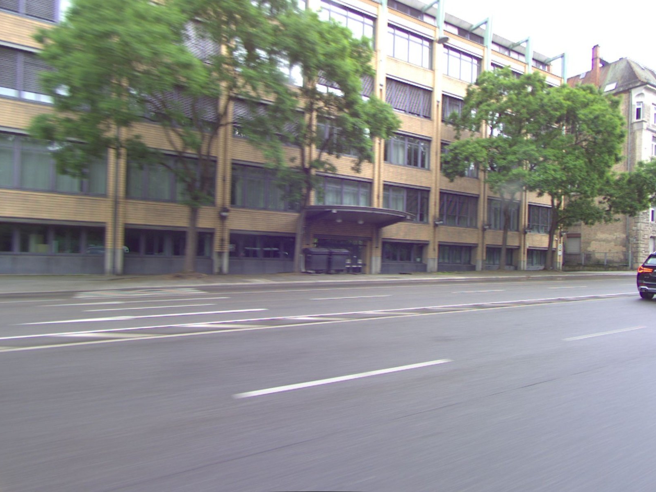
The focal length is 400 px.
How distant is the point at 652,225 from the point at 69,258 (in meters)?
52.9

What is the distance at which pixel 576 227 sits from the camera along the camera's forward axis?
1837 inches

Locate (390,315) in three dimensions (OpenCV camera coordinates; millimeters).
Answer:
(1327, 1430, 8632)

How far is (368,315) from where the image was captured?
338 inches

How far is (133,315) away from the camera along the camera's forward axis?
8.16 metres

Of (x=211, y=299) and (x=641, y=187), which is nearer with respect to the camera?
(x=211, y=299)

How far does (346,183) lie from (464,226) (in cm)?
1226

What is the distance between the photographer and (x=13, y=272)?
64.9 ft

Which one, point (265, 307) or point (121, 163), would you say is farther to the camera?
point (121, 163)

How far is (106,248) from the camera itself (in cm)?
2159

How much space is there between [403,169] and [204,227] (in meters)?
16.4

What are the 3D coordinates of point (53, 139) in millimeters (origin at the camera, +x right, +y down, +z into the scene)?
(-11985, -4457, 17421)

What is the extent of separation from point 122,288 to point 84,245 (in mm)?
9958

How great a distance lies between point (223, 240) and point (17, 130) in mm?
11551

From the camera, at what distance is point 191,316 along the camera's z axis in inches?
318

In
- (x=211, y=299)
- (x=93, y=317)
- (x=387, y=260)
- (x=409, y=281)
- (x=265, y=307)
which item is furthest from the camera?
(x=387, y=260)

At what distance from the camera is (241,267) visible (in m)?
25.8

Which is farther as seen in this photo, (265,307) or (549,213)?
(549,213)

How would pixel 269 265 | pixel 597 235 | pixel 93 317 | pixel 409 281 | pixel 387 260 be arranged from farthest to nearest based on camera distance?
pixel 597 235 → pixel 387 260 → pixel 269 265 → pixel 409 281 → pixel 93 317

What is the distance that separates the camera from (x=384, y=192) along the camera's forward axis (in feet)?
105

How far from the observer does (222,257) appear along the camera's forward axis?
2482 centimetres

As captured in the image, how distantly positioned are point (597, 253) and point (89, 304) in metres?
49.5

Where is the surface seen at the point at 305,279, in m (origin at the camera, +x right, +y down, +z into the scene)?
(-1.07, 1.55, 19.12)
